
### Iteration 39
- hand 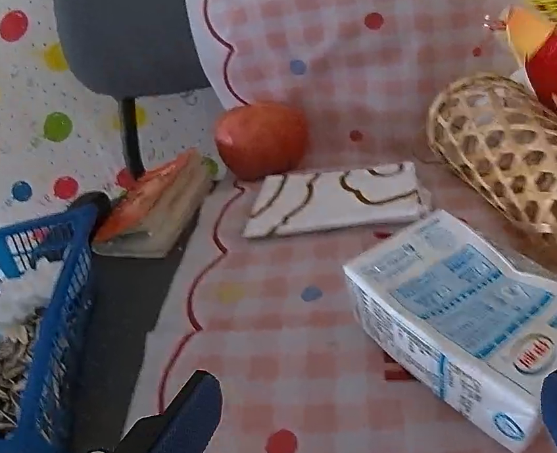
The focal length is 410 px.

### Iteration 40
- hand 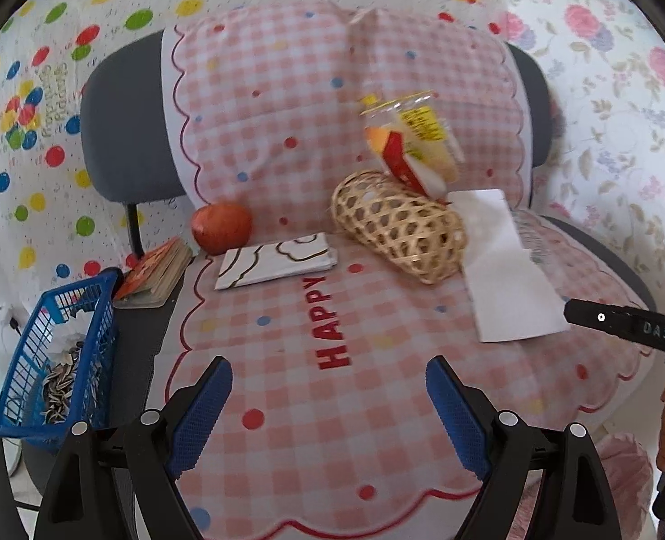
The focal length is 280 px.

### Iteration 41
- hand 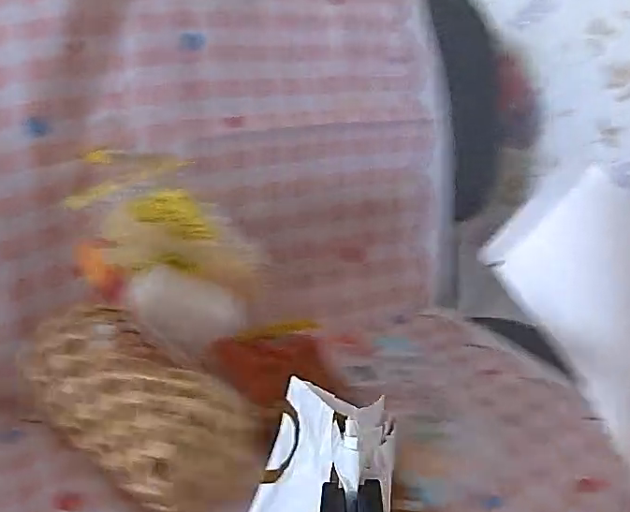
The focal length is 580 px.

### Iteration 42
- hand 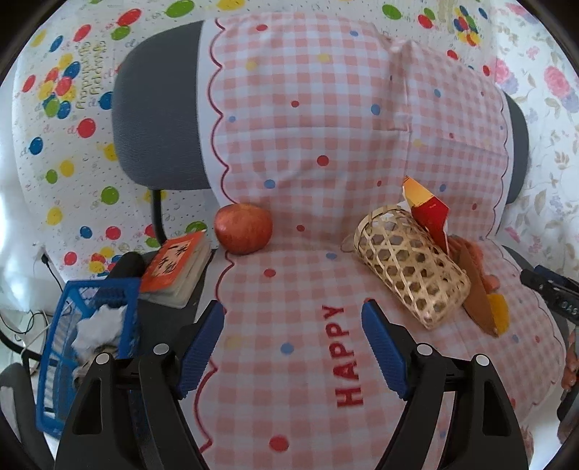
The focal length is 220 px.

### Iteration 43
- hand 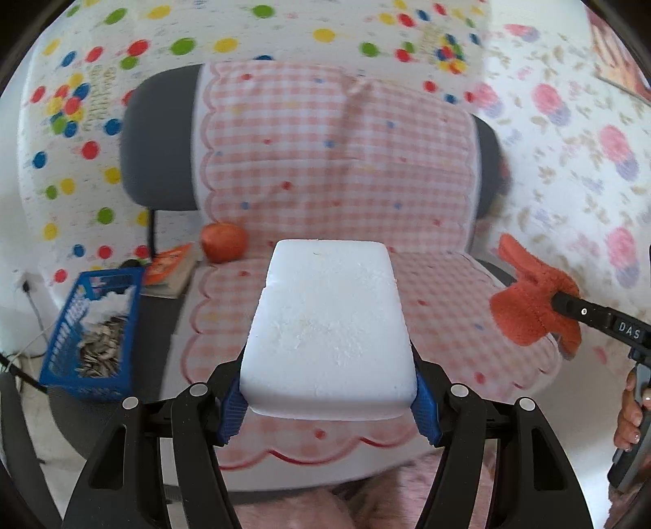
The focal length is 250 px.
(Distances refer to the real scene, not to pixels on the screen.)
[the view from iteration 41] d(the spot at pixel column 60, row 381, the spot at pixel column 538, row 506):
29 cm.
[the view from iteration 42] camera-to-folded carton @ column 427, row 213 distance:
18 cm.
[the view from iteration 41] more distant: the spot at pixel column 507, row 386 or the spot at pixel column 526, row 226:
The spot at pixel column 507, row 386.
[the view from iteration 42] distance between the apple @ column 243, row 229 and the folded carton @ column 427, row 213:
22 cm.
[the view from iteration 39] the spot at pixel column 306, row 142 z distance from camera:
36 cm.
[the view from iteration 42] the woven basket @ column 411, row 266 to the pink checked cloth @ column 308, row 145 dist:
18 cm.
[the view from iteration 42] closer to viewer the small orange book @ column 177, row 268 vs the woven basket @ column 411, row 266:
The woven basket.
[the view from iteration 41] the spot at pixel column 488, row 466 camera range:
34 cm.
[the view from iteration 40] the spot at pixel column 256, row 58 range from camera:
26 cm.
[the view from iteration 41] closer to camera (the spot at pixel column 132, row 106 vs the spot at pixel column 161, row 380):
The spot at pixel column 161, row 380.
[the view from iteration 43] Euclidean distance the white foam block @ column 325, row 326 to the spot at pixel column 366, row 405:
4 cm.
